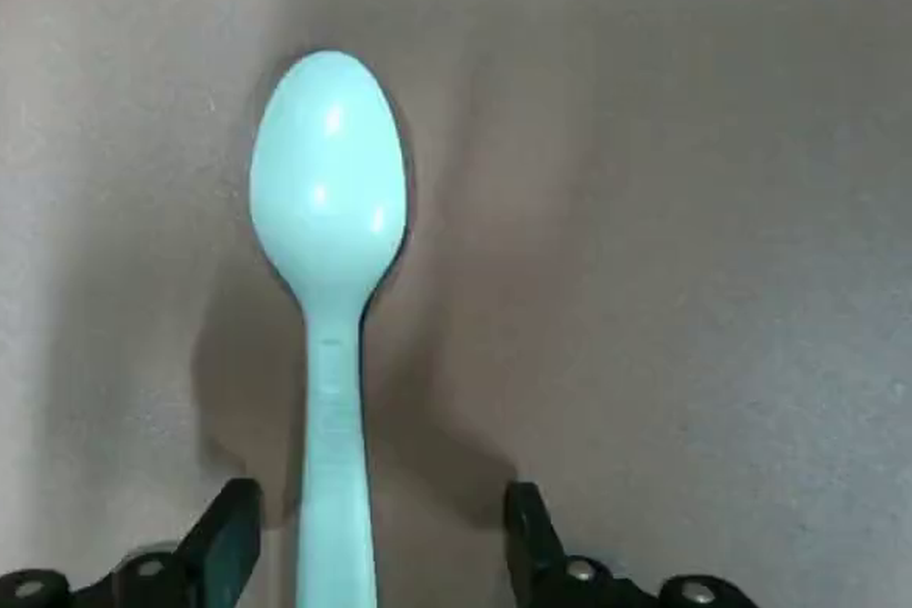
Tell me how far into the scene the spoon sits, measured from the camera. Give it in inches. around 4.8 in
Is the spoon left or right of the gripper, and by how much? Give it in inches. left: 0.4 in
